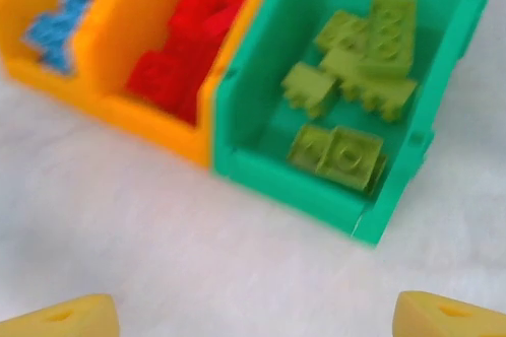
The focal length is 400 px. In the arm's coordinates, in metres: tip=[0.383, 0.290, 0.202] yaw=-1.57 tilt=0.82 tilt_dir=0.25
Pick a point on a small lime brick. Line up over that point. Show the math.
Small lime brick: pixel (349, 161)
Going straight down, the gripper lands at: (327, 304)
Offset right in the image ~ 0.023 m
Offset up in the image ~ 0.086 m
Image right, in the arm's axes = (cos(yaw), sin(yaw)) = (cos(-1.57), sin(-1.57)) = (0.001, -1.000)
Image up, in the arm's axes = (-sin(yaw), cos(yaw)) = (1.000, 0.001)
Move = offset right * image right + offset up * image up = 0.023 * (0.001, -1.000) + 0.086 * (1.000, 0.001) = (0.086, -0.023) m
Target = tip + move = (0.383, 0.290) + (0.086, -0.023) = (0.469, 0.267) m
Length of the move = sqrt(0.086**2 + (-0.023)**2) = 0.089 m
Already lined up (within 0.02 m)? 0.089 >= 0.02, so no
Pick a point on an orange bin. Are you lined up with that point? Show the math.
Orange bin: pixel (123, 25)
Going straight down, the gripper lands at: (327, 304)
Offset right in the image ~ -0.135 m
Offset up in the image ~ 0.205 m
Image right, in the arm's axes = (cos(yaw), sin(yaw)) = (cos(-1.57), sin(-1.57)) = (0.001, -1.000)
Image up, in the arm's axes = (-sin(yaw), cos(yaw)) = (1.000, 0.001)
Move = offset right * image right + offset up * image up = -0.135 * (0.001, -1.000) + 0.205 * (1.000, 0.001) = (0.205, 0.135) m
Target = tip + move = (0.383, 0.290) + (0.205, 0.135) = (0.588, 0.425) m
Length of the move = sqrt(0.205**2 + 0.135**2) = 0.245 m
Lined up (within 0.02 m)? 0.245 >= 0.02, so no
